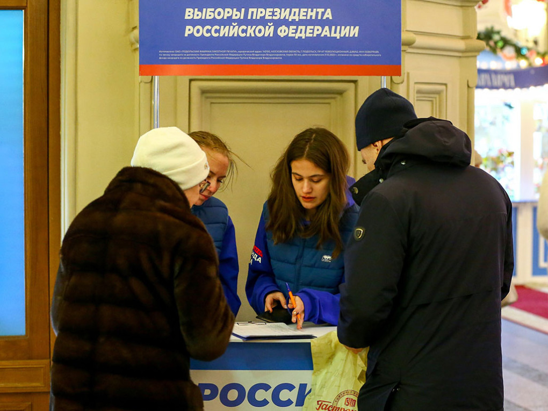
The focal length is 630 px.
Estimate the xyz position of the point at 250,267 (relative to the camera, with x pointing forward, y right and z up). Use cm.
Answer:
(234, -9, -23)

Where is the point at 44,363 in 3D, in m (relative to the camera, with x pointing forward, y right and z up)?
(2.91, -1.07, -0.74)

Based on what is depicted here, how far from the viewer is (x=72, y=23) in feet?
9.28

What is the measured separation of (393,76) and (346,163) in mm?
556

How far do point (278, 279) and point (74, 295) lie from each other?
88 cm

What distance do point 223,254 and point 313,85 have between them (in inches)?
39.1

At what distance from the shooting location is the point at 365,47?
2.48m

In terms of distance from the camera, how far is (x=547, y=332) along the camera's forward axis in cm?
598

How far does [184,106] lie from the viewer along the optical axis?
287 centimetres

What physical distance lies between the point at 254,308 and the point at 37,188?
128 centimetres

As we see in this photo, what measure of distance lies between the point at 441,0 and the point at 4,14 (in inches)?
82.0

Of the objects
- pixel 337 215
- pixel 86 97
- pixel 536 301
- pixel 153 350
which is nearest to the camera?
pixel 153 350

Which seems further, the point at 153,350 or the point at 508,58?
the point at 508,58

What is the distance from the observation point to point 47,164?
2889 millimetres

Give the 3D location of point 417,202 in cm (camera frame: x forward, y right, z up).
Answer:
(157, 36, 1)

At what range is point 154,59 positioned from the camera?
243cm

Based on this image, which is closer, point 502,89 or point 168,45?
point 168,45

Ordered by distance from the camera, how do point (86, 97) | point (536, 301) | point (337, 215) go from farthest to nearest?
point (536, 301)
point (86, 97)
point (337, 215)

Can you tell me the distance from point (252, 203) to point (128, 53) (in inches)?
35.8

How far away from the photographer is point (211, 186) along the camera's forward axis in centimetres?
229

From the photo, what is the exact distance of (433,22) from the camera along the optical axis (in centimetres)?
310

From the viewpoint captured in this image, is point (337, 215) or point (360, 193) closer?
point (360, 193)

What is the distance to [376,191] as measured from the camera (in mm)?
1601
